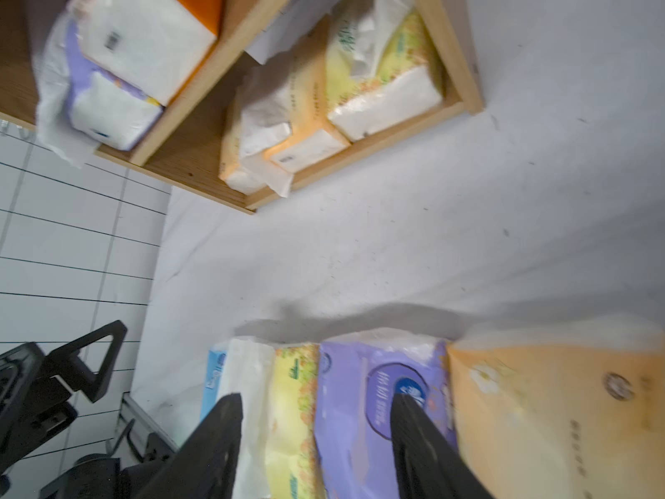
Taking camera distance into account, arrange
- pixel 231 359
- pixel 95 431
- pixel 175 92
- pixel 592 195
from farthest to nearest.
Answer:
pixel 95 431, pixel 231 359, pixel 175 92, pixel 592 195

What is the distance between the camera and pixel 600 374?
0.422 feet

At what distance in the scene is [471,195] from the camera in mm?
230

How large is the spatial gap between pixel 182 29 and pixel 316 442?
28.7 cm

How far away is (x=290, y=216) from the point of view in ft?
1.220

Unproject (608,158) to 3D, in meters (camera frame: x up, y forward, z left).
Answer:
(0.052, 0.183, -0.170)

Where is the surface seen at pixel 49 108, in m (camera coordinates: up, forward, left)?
(0.111, 0.223, 0.240)

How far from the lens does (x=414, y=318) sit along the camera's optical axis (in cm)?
23.8

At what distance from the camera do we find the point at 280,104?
0.975 ft

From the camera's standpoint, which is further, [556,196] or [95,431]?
[95,431]

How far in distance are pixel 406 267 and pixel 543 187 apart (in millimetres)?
109

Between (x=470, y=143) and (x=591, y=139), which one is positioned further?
(x=470, y=143)

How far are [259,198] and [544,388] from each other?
35.5 centimetres

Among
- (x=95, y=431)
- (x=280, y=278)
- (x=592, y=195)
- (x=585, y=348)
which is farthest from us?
(x=95, y=431)

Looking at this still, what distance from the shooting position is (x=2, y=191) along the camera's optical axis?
1.673ft

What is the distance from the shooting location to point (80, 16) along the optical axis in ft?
0.621

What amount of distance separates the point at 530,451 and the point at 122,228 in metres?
0.807

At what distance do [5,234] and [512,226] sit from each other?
0.822 m

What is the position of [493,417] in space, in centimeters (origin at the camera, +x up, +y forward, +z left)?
(-7.9, 14.6, -8.1)

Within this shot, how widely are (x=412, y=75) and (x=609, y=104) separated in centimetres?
12.6

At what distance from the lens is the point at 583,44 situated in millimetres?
203

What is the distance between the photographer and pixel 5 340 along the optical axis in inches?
19.73

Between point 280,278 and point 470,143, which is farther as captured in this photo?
point 280,278
